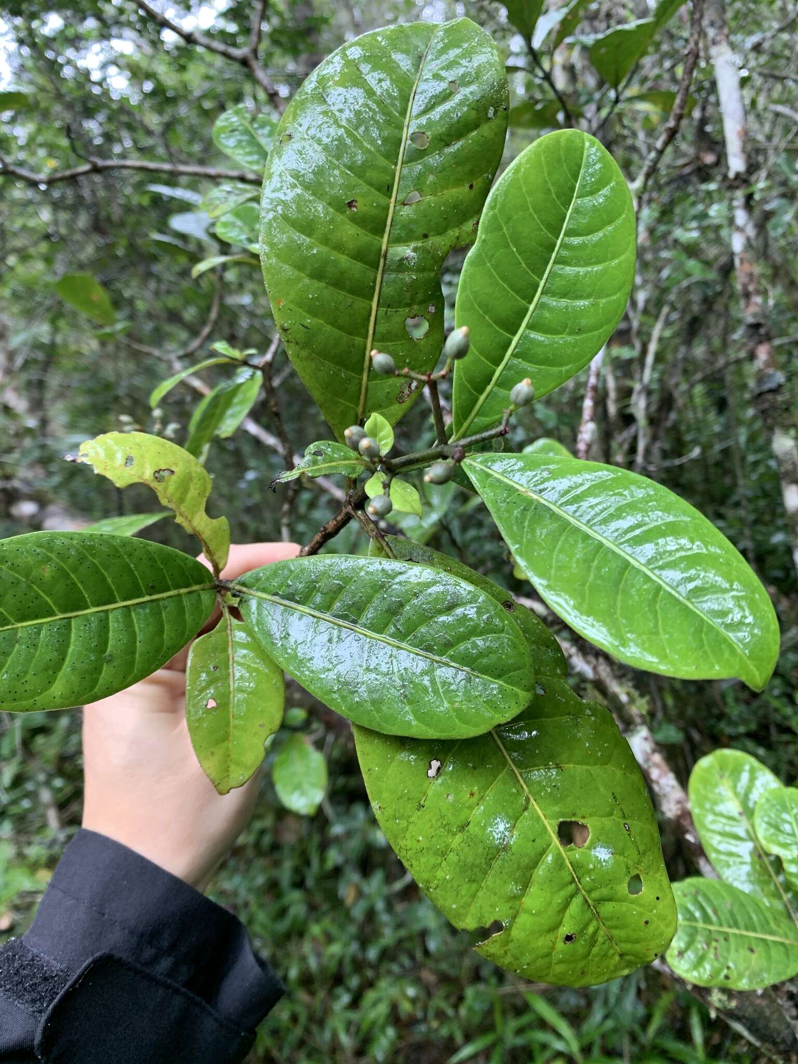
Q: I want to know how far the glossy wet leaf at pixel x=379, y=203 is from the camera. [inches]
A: 9.1 inches
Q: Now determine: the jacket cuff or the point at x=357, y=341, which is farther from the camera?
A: the jacket cuff
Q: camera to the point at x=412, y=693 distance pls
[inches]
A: 8.1 inches
